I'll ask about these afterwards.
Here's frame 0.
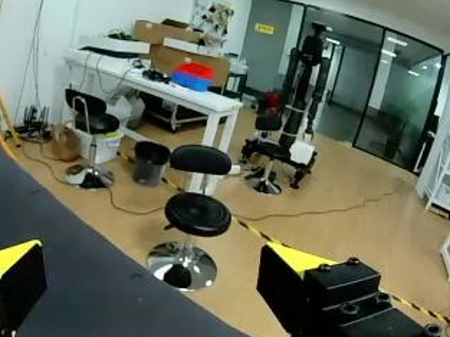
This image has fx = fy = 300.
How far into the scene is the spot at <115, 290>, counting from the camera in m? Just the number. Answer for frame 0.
0.39
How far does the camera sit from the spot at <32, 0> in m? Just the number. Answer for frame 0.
1.83
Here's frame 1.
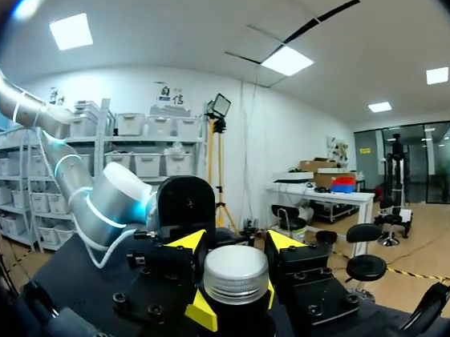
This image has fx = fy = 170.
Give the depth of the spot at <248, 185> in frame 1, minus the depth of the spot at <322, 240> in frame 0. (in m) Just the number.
0.48
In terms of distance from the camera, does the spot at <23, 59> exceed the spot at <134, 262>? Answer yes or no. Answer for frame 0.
yes
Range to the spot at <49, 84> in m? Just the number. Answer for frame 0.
2.36
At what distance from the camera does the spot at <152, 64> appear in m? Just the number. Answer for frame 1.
2.07
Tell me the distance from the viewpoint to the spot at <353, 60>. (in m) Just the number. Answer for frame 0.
4.52
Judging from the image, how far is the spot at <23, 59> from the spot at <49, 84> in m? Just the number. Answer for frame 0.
0.39
